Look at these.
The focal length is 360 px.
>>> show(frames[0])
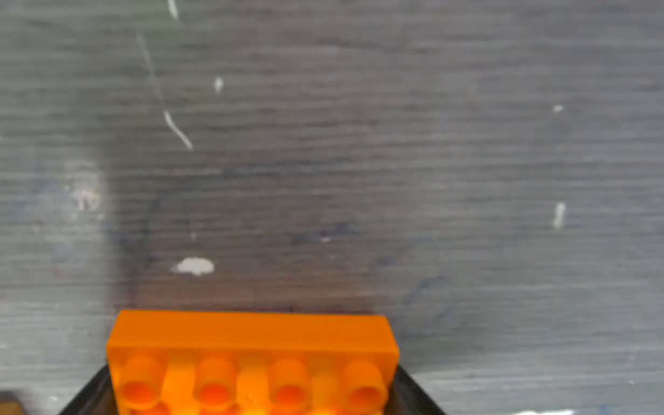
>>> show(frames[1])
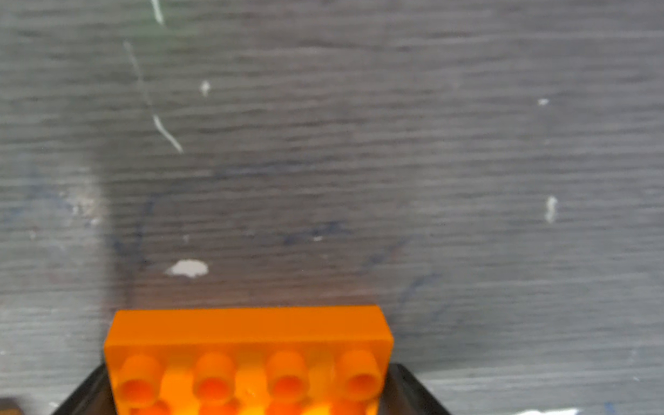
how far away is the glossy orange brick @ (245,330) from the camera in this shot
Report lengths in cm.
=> 8.1 centimetres from the camera.
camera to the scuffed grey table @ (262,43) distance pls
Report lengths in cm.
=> Close to 5.7 centimetres.
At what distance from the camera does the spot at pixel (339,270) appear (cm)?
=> 8.3 centimetres or so.
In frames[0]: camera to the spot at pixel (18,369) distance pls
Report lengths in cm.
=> Estimated at 8.1 centimetres.
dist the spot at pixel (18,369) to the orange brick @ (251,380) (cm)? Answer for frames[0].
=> About 6.0 centimetres apart.
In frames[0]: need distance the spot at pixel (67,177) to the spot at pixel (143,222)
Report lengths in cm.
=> 1.6 centimetres
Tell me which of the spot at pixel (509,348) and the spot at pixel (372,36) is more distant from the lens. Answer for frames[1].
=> The spot at pixel (509,348) lies farther out.
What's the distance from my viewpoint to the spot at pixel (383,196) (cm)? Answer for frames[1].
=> Somewhere near 7.6 centimetres.
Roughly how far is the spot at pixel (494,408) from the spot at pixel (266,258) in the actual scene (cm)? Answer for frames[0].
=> Around 8.1 centimetres, point to point.
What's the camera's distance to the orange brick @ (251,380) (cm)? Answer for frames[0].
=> It's 8.4 centimetres away.
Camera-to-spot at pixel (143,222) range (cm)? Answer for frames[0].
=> Somewhere near 6.8 centimetres.
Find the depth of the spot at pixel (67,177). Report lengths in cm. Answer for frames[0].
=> It's 6.0 centimetres away.
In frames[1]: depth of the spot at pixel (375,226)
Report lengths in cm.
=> I'd say 7.9 centimetres.
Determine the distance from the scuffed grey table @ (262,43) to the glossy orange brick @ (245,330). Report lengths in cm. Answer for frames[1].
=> Around 5.6 centimetres.
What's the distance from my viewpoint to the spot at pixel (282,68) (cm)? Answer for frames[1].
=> The camera is 6.0 centimetres from the spot at pixel (282,68).
